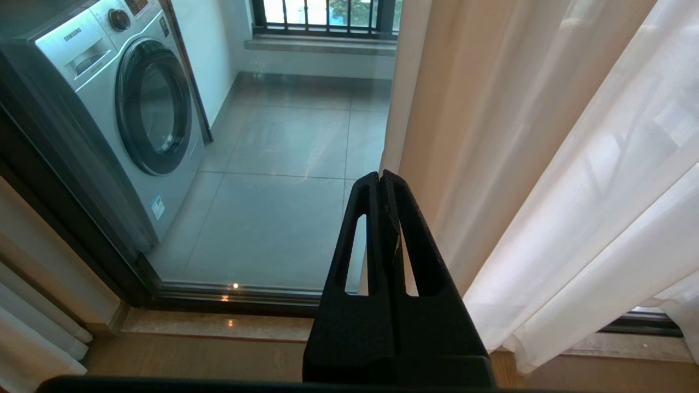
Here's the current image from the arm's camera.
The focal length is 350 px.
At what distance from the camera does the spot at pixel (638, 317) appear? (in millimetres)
1255 millimeters.
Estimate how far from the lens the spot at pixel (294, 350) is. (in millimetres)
It's roughly 1102 millimeters from the lens.
